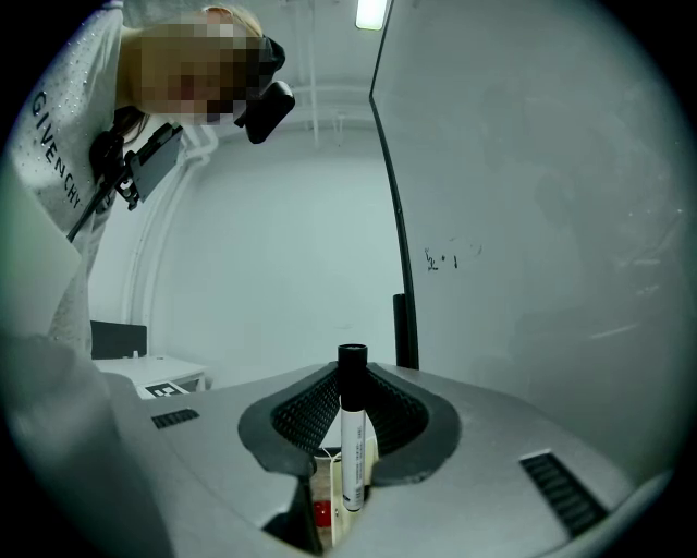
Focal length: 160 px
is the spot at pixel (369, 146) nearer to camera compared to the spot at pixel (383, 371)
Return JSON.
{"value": false}
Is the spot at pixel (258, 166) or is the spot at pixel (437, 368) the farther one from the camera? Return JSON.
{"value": "spot at pixel (258, 166)"}
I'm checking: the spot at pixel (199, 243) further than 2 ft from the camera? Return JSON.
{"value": true}
